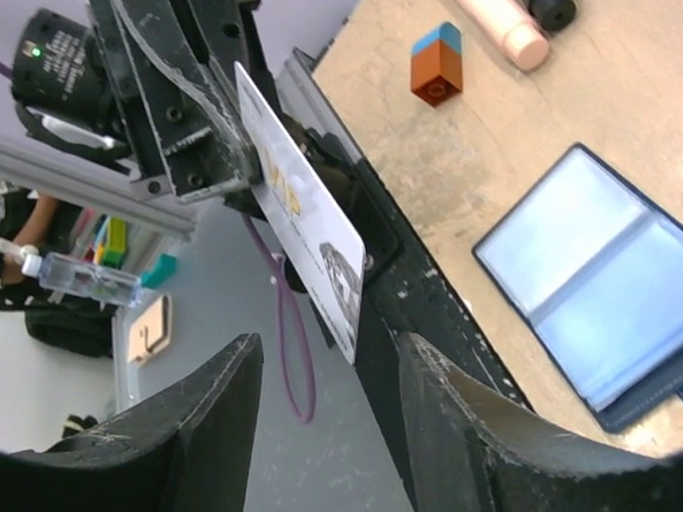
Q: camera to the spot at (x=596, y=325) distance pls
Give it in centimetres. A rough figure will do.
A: ~30 centimetres
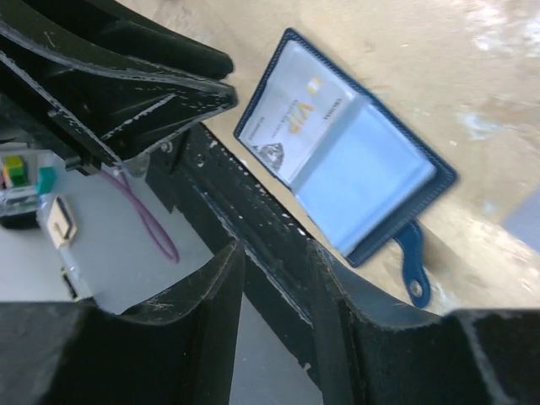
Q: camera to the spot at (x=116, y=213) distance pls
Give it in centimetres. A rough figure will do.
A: ~51 centimetres
